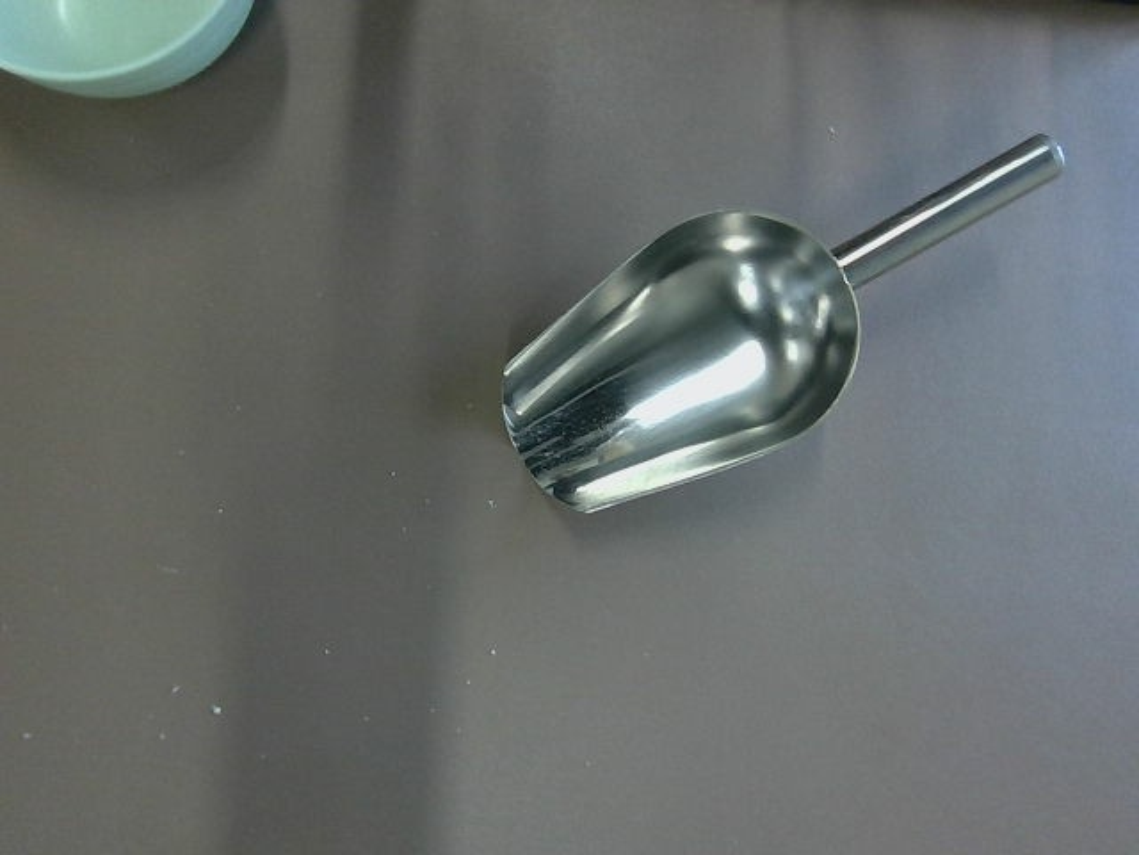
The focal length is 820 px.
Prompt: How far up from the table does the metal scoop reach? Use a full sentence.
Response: The metal scoop stands 2.3 inches high.

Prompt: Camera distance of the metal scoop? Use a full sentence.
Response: The camera is separated from the metal scoop by 13.3 inches.

